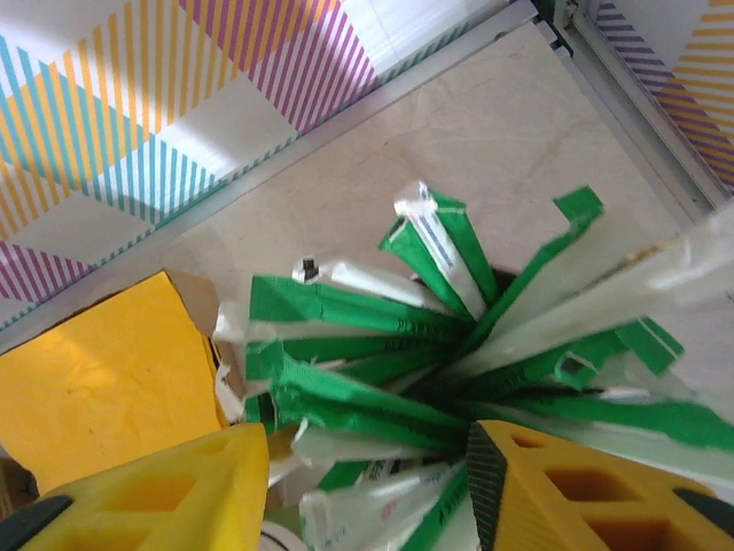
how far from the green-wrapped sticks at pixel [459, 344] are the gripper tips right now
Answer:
My estimate: 14.0 cm.
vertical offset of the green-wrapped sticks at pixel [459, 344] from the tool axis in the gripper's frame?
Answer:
The gripper should go 5.7 cm down.
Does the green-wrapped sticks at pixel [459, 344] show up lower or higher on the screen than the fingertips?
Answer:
The green-wrapped sticks at pixel [459, 344] is higher in the frame.
